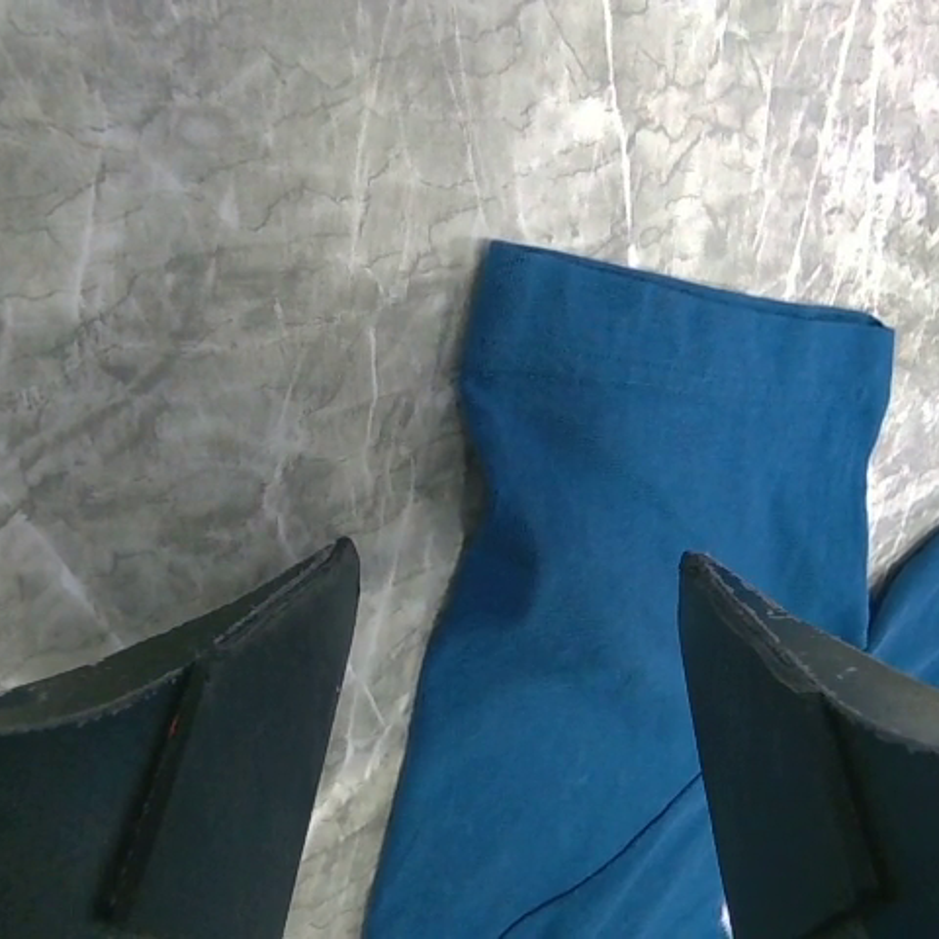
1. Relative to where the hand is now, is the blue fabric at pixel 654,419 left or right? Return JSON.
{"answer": "right"}
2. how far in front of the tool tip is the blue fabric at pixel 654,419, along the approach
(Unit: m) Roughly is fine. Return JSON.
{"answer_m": 0.05}
